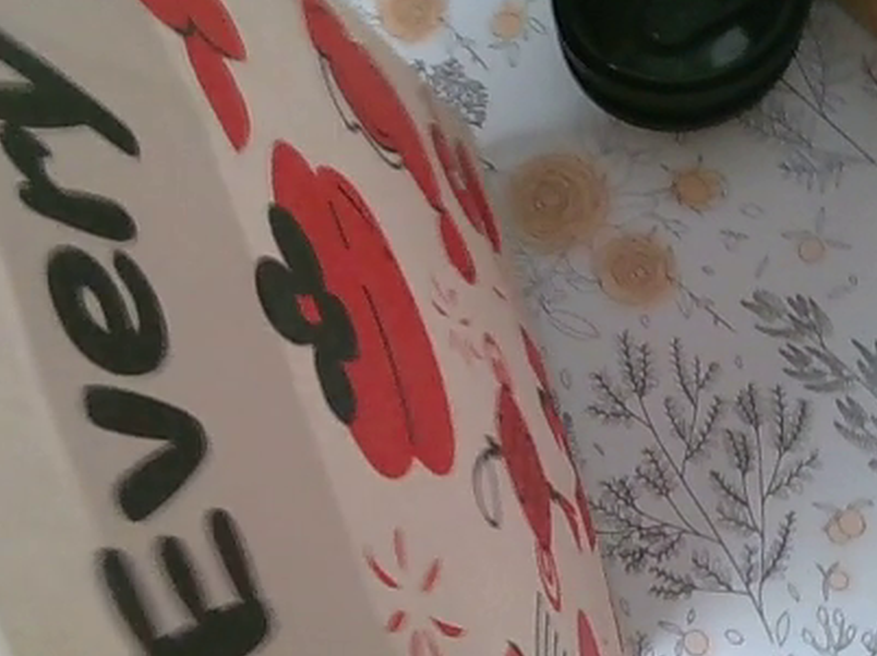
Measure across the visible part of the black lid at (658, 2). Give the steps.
Actual size ≈ 8.9 cm
Endpoints: (553, 2), (810, 2)
Size in the image = 810 - 553 = 257 px
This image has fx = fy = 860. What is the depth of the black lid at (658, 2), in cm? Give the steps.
Distance from the camera = focal length * actual size / size in the image = 860 * 8.9 / 257 = 29.8 cm
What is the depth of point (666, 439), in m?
0.32
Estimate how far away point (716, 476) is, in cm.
31.0
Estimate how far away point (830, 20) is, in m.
0.32
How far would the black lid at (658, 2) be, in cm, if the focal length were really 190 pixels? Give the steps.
Distance from the camera = focal length * actual size / size in the image = 190 * 8.9 / 257 = 6.6 cm
